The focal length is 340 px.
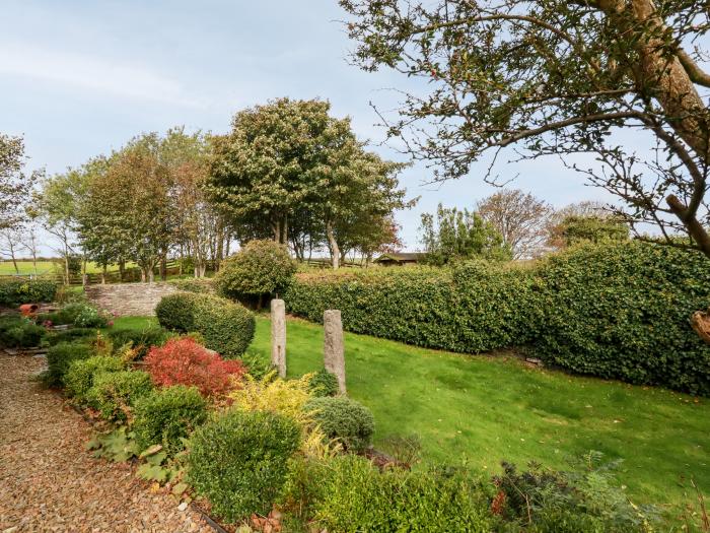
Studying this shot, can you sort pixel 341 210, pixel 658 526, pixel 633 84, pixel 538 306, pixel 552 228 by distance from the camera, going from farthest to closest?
pixel 552 228 > pixel 341 210 > pixel 538 306 > pixel 658 526 > pixel 633 84

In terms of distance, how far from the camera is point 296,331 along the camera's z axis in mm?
14047

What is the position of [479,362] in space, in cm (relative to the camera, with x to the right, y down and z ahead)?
(386, 299, 1055)

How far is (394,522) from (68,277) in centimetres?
4120

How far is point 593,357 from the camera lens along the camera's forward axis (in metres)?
9.04

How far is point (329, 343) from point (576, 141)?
593 cm

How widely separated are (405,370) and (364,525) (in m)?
7.69

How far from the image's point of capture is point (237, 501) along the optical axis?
3156mm

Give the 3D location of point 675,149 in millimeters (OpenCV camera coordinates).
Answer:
(1909, -696, 2029)

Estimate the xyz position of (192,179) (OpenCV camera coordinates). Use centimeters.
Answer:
(-1302, -698, 2720)

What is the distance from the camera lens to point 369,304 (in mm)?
13578

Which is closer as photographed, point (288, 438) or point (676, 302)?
point (288, 438)

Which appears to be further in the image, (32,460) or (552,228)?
(552,228)

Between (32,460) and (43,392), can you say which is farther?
(43,392)

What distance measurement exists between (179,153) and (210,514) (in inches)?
1419

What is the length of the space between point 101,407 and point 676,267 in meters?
11.9

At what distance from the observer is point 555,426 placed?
6.86m

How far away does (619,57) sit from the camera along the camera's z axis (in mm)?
2213

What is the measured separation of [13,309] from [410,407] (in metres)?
17.9

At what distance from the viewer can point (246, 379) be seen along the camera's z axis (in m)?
6.61

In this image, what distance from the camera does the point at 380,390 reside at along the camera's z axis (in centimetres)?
838

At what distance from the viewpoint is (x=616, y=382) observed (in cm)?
877

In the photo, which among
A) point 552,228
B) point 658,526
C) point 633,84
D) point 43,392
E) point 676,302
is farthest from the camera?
point 552,228
